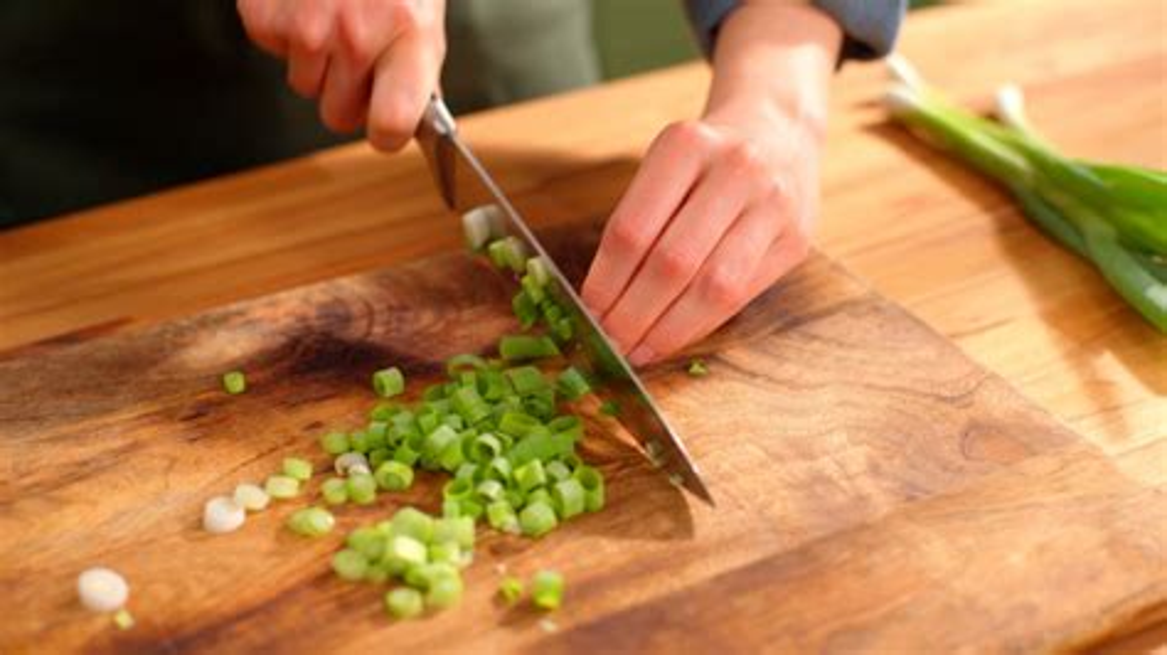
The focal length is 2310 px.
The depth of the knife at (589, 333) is 35.3 inches.
